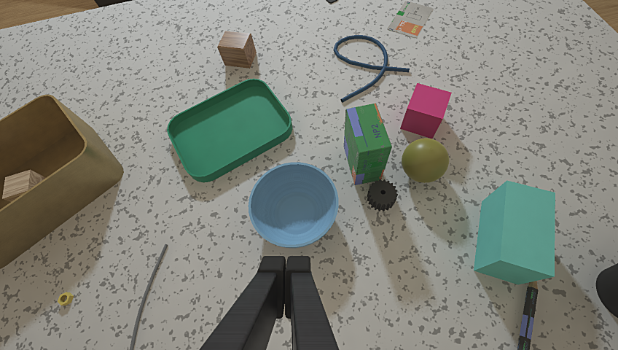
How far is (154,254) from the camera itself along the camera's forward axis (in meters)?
0.387

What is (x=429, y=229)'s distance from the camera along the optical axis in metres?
0.376

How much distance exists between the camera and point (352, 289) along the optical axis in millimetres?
351

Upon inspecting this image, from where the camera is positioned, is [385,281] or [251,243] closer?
[385,281]

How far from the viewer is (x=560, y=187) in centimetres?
38.8

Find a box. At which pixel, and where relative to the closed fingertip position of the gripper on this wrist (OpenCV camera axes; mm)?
[366,144], offset (74, -84, 192)

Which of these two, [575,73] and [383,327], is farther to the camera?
[575,73]

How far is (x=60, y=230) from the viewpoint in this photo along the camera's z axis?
412mm

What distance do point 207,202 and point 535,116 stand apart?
0.482 m

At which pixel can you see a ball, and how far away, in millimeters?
[425, 160], 360 millimeters

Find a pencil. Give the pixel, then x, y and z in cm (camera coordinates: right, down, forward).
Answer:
[528, 316], at (23.0, 14.9, 31.8)

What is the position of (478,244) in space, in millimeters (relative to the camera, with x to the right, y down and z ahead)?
(201, 82, 358)

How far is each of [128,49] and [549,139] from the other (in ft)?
2.330

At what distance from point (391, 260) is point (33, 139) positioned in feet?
1.773

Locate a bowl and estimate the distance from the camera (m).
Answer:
(293, 205), 0.399 m

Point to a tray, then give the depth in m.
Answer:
[229, 130], 0.462 m

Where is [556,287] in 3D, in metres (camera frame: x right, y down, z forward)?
(0.275, 0.125, 0.337)

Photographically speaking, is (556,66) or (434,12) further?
(434,12)

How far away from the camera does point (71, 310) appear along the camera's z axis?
14.33 inches

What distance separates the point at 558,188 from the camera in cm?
38.7

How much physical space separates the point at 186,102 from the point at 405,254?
405 mm

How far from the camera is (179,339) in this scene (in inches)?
13.44

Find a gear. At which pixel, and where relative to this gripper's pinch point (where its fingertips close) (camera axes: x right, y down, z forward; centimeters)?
[382,195], offset (10.2, -2.4, 23.4)
